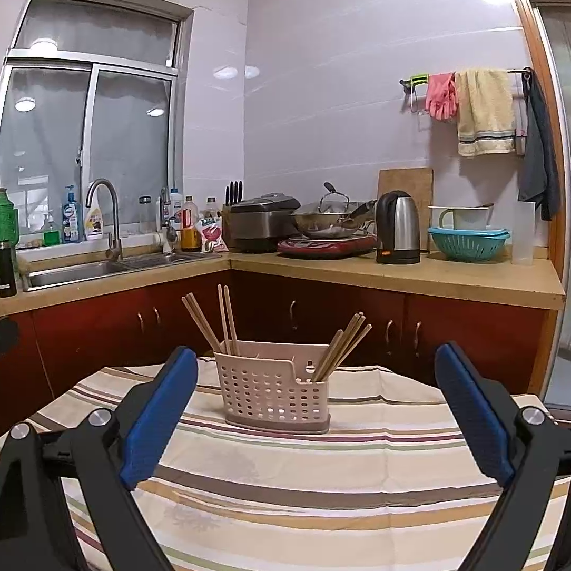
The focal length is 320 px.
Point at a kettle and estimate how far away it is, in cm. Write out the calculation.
Pixel: (397, 219)
Endpoints: (376, 227), (419, 227)
Size in the image = 419 − 376 = 43 px
Real size ≈ 14.0 cm
Distance from the camera = focal length × real size ÷ size in the image = 320 × 14.0 ÷ 43 = 104.2 cm
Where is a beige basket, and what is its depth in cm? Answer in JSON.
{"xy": [268, 393], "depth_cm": 48.4}
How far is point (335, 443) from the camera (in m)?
0.462
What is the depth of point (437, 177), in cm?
126.5
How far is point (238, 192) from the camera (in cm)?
157.3
